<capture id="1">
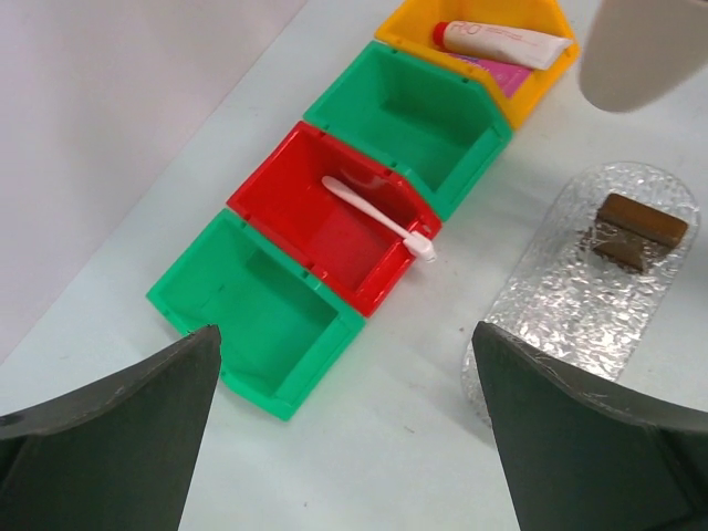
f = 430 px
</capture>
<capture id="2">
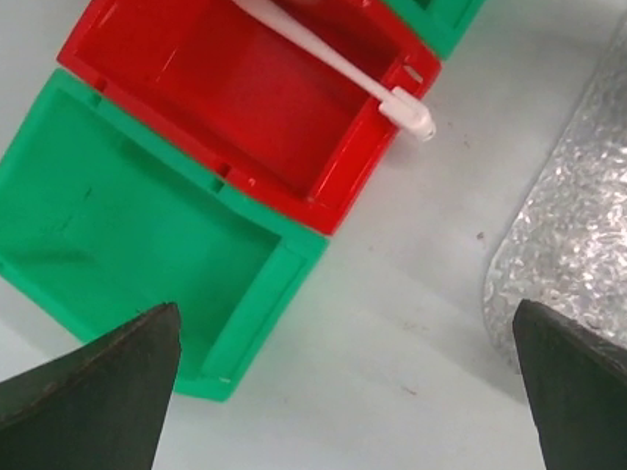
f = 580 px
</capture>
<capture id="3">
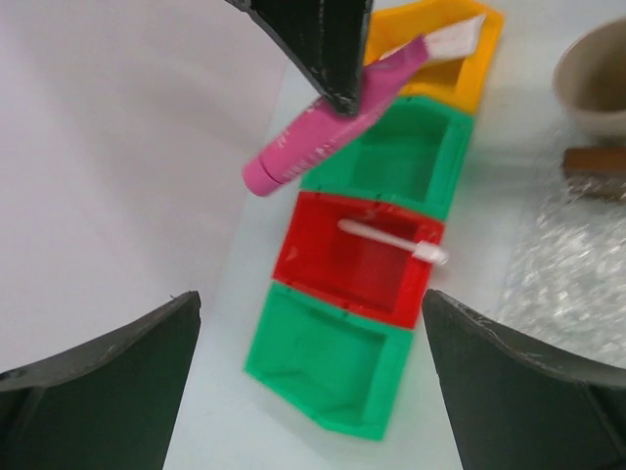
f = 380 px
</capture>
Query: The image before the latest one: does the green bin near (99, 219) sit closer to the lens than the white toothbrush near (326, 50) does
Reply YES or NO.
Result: NO
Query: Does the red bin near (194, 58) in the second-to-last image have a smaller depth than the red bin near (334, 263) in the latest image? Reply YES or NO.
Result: YES
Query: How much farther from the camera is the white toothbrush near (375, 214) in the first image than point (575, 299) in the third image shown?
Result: 3.9 inches
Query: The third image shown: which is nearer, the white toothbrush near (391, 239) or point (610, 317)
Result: Point (610, 317)
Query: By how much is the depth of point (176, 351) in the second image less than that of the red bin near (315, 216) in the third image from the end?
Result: 13.6 inches
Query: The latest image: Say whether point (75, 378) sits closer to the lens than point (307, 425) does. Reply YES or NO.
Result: YES
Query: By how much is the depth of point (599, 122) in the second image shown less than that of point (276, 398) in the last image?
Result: 8.7 inches
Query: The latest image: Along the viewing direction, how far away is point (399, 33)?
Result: 19.8 inches
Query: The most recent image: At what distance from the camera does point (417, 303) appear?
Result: 15.9 inches
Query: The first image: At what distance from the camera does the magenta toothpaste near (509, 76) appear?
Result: 17.3 inches
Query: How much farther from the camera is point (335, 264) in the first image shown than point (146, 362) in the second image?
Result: 13.4 inches
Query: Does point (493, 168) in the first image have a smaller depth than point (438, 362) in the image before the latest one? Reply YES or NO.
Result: NO
